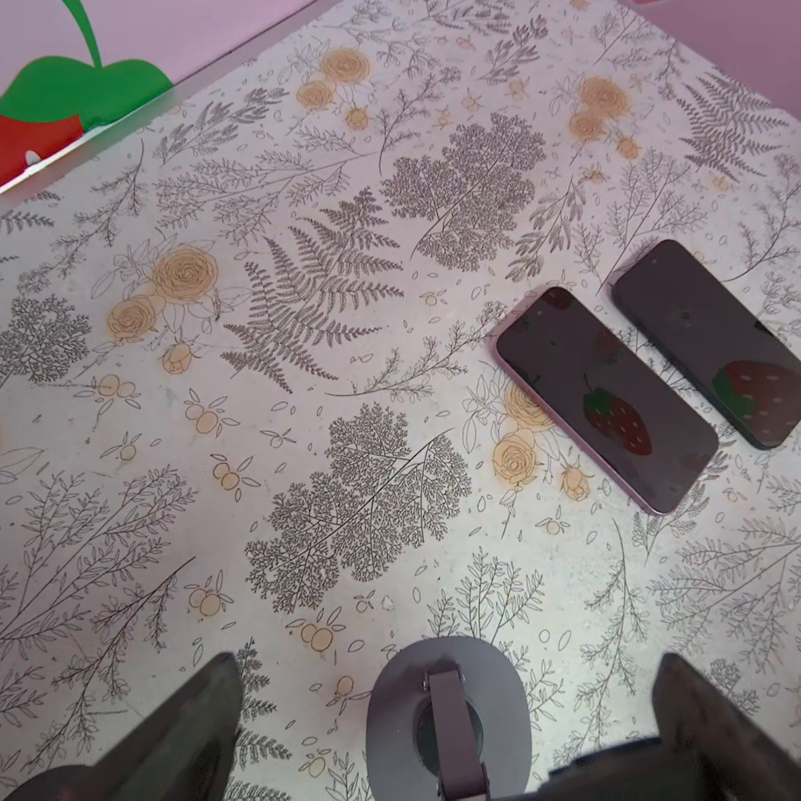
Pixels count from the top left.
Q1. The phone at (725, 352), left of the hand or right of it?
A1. right

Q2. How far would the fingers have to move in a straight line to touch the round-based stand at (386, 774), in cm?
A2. Around 16.1 centimetres, I'd say.

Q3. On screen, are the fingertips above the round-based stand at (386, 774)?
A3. Yes.

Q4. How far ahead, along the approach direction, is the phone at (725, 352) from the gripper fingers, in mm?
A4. About 218 millimetres.

